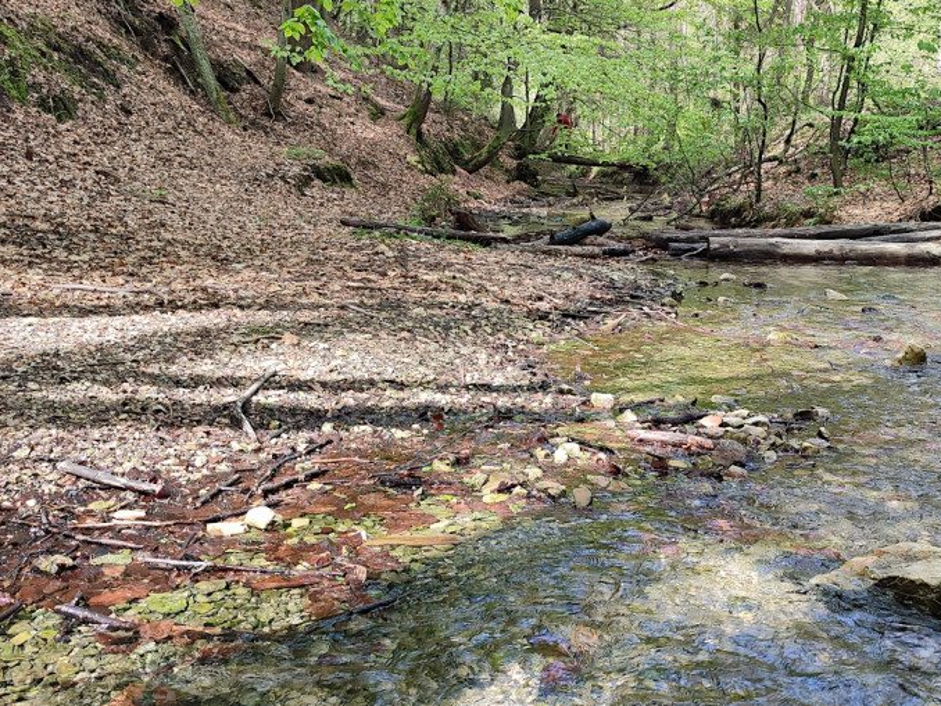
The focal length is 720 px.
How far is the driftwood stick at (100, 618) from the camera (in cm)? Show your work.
Edges: (53, 607), (135, 630)
Real span: about 31.1 cm
Apparent span = sqrt((135 - 53)^2 + (630 - 607)^2) = 85 px
Distance = focal length * real span / apparent span = 720 * 31.1 / 85 = 263.4 cm
